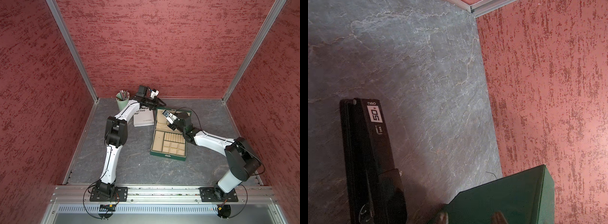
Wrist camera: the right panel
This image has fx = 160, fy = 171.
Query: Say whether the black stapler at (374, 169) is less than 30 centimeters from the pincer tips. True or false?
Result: true
